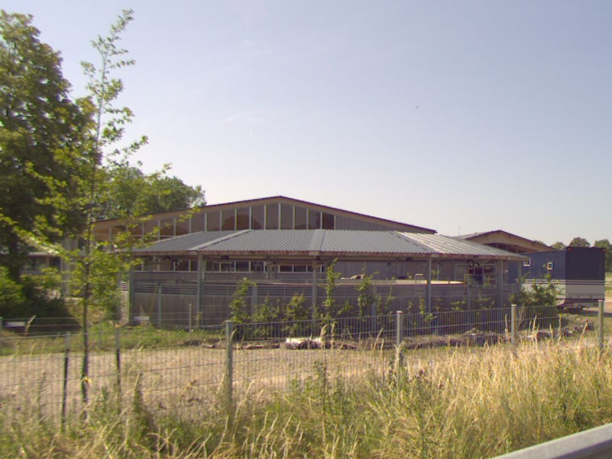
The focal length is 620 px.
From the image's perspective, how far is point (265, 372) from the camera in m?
13.7

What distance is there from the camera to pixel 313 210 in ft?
173

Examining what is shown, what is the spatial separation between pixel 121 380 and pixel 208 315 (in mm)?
9081

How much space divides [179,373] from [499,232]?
40.2m

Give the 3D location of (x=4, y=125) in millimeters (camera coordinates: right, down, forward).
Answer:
(-14095, -4715, 32638)

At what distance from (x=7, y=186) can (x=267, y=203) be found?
20380 mm

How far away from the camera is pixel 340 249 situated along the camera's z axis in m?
20.7

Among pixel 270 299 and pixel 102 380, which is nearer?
pixel 102 380

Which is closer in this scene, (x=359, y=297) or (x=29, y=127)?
(x=359, y=297)

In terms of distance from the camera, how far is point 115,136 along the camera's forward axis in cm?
741

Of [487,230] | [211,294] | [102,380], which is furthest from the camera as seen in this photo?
[487,230]

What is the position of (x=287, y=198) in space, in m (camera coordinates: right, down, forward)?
(-1.35, -2.38, 50.44)

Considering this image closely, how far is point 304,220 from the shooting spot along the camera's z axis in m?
56.9

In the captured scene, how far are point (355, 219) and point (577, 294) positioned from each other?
2211 centimetres

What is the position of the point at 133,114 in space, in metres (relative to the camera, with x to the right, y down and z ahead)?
(-1.88, -1.22, 7.42)

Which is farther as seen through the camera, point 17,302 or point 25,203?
point 25,203

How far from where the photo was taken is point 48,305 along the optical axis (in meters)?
33.8

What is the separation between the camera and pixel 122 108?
7803 millimetres

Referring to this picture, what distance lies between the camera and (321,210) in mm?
50776

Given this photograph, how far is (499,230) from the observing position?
4931 cm

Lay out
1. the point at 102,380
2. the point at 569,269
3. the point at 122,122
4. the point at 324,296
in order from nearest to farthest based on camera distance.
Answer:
the point at 122,122, the point at 102,380, the point at 324,296, the point at 569,269

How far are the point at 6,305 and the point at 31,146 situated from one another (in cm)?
772

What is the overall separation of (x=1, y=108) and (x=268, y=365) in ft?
89.9
